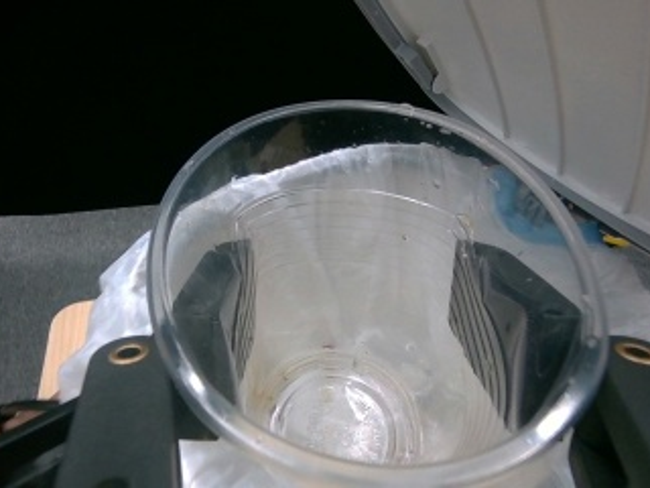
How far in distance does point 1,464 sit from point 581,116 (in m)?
0.183

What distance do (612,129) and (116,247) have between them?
4.508ft

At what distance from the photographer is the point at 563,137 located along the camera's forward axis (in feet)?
0.582

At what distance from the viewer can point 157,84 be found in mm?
869

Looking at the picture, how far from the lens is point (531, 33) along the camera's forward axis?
0.146m

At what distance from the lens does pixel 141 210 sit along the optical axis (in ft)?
4.686

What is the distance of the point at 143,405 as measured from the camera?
0.197ft

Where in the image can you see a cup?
(376,306)

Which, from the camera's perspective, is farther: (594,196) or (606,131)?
(594,196)

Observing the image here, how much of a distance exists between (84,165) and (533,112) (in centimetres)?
106.2

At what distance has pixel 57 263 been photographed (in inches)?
49.56

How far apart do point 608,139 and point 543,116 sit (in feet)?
0.098

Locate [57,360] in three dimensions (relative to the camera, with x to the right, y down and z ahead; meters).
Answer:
(-0.242, 0.106, 0.392)

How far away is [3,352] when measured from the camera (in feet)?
3.472

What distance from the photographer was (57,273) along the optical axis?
48.53 inches

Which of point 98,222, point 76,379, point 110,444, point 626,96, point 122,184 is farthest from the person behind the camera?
point 98,222

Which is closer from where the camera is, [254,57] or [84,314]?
[84,314]

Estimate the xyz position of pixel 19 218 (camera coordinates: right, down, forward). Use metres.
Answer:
(-0.969, -0.081, 1.366)
